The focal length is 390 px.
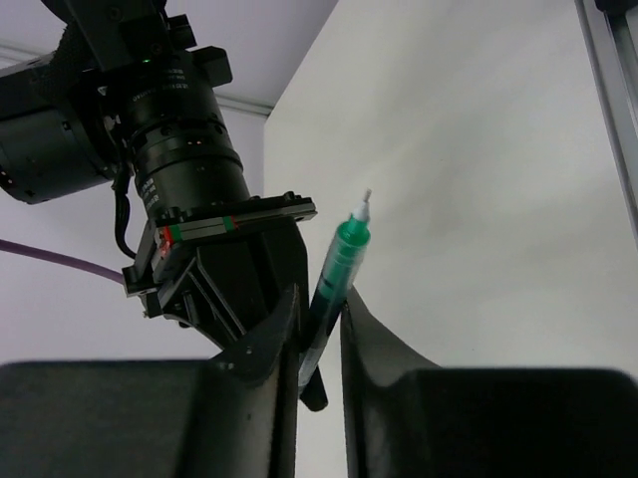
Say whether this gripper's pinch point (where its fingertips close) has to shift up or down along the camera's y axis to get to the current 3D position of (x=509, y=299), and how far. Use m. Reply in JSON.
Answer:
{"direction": "down", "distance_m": 0.025}

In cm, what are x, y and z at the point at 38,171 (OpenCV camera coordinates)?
(-15.5, -3.7, 21.0)

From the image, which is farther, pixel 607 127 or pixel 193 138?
pixel 607 127

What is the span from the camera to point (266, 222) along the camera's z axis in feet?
0.590

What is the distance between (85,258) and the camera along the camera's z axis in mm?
736

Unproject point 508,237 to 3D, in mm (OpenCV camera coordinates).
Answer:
(138, -2, 291)

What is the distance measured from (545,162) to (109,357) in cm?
75.3

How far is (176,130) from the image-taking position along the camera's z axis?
8.02 inches

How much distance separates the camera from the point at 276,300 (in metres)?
0.170

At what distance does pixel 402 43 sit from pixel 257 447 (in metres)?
0.472

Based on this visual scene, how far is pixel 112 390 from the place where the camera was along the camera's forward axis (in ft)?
0.110

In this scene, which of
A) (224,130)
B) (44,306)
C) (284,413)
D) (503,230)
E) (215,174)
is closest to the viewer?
(284,413)

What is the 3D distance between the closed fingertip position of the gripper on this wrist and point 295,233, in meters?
0.044

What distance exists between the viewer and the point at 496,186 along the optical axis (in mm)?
306

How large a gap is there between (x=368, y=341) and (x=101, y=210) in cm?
82.0

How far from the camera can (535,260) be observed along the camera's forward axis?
27.0cm

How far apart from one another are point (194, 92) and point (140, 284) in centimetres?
11.2

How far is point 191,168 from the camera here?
19.8cm

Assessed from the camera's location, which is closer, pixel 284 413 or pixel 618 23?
pixel 284 413

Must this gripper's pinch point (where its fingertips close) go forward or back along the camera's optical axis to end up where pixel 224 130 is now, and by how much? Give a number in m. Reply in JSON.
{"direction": "forward", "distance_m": 0.075}

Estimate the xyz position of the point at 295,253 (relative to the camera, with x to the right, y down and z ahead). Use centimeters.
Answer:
(-1.3, 0.6, 18.2)

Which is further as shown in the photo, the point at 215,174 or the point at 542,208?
the point at 542,208

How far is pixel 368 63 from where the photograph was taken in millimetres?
511

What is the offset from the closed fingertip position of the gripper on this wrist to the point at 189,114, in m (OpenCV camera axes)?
(-0.070, -0.087, 0.060)

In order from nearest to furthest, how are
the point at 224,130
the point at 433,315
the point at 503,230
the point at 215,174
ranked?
the point at 215,174 → the point at 224,130 → the point at 503,230 → the point at 433,315

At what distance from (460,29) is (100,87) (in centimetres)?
30.9

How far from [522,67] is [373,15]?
0.283 m
